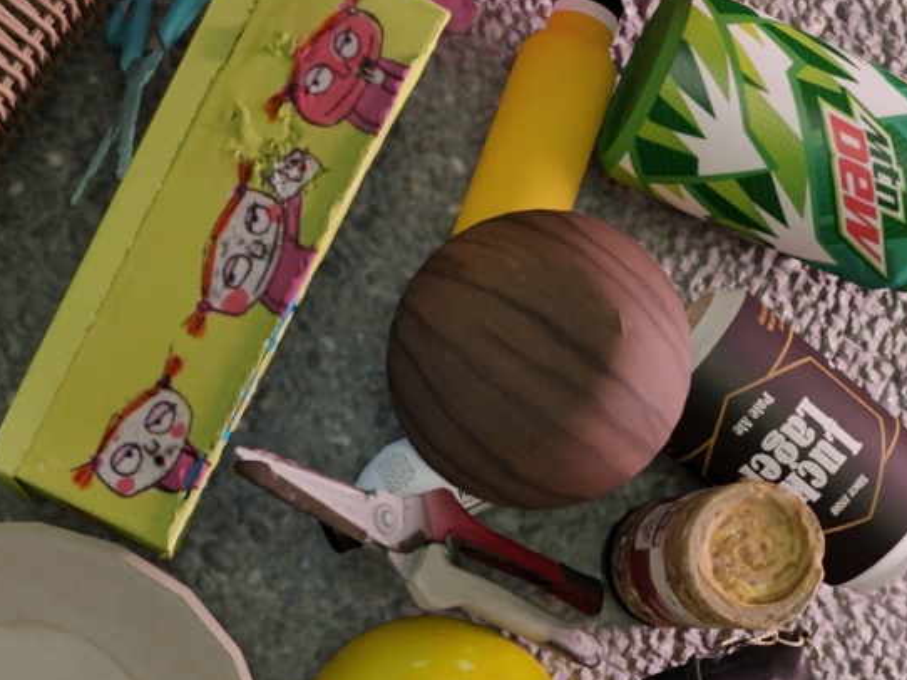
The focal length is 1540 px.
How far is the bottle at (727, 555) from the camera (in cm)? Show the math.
Endpoints: (603, 552), (824, 552)
True span: about 8.8 cm
Span in the image = 824 - 603 = 221 px
Depth = focal length * true span / span in the image = 1540 * 8.8 / 221 = 61.3 cm
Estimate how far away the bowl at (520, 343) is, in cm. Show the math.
Endpoints: (386, 360), (692, 360)
True span: about 11.7 cm
Span in the image = 692 - 386 = 306 px
Depth = focal length * true span / span in the image = 1540 * 11.7 / 306 = 58.9 cm
